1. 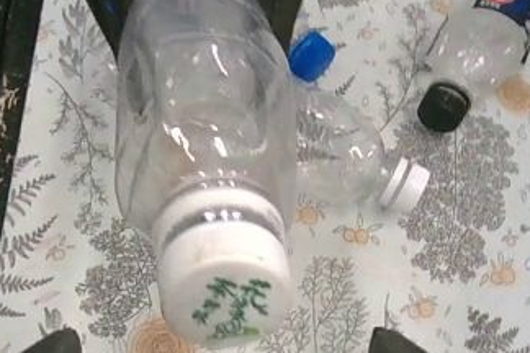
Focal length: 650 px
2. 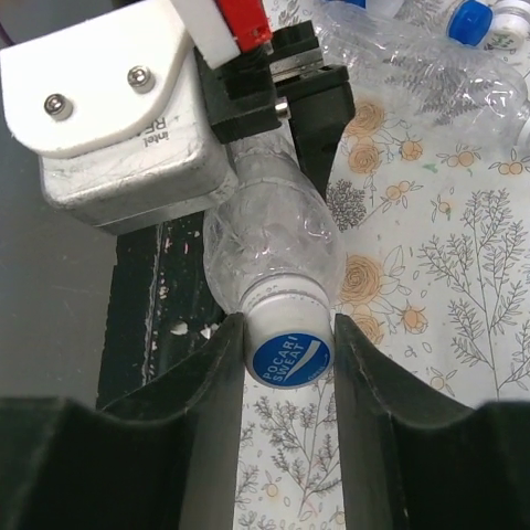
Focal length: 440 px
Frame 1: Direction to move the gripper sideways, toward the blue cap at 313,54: right.
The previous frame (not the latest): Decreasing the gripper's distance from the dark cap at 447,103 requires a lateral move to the right.
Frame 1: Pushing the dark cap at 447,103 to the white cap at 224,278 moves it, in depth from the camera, closer
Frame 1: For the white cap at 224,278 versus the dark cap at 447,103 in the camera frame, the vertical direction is down.
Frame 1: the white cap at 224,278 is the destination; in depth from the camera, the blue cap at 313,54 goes closer
